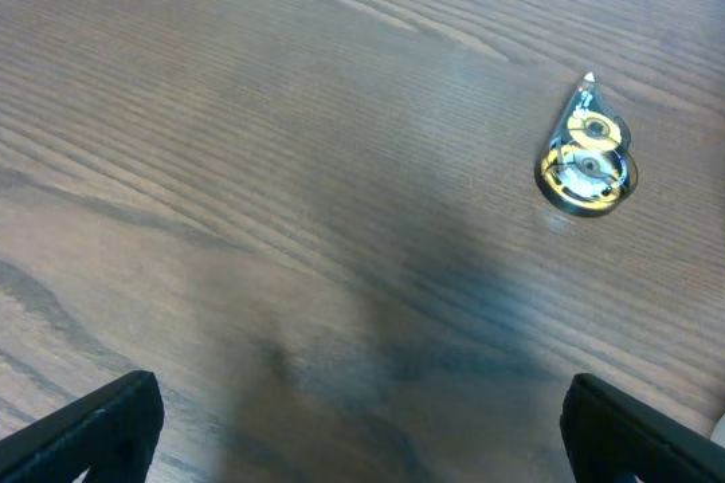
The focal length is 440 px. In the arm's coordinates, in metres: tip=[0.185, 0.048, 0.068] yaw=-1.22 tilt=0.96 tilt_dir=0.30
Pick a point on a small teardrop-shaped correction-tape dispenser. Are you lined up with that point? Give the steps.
Small teardrop-shaped correction-tape dispenser: at (584, 167)
Where the gripper would land if lowered vertically: (341, 433)
Offset right in the image ≈ 0.118 m
Offset up in the image ≈ 0.123 m
Image right, in the arm's axes = (cos(yaw), sin(yaw)) = (cos(-1.22), sin(-1.22)) = (0.344, -0.939)
Image up, in the arm's axes = (-sin(yaw), cos(yaw)) = (0.939, 0.344)
Move = offset right × image right + offset up × image up = 0.118 × (0.344, -0.939) + 0.123 × (0.939, 0.344) = (0.156, -0.068) m
Target = tip + move = (0.185, 0.048) + (0.156, -0.068) = (0.341, -0.020) m
Distance to move = √(0.156² + (-0.068)²) = 0.170 m
Lined up (within 0.02 m)? 0.170 ≥ 0.02, so no
